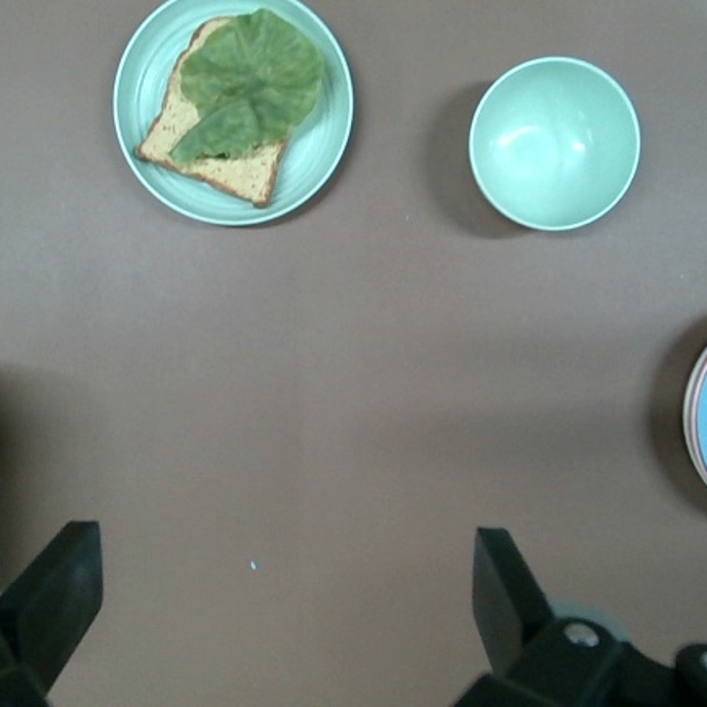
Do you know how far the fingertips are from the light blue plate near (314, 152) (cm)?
Approx. 42.7 cm.
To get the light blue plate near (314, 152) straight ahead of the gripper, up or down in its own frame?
Up.
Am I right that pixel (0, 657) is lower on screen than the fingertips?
Yes.
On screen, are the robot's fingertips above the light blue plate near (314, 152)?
No.
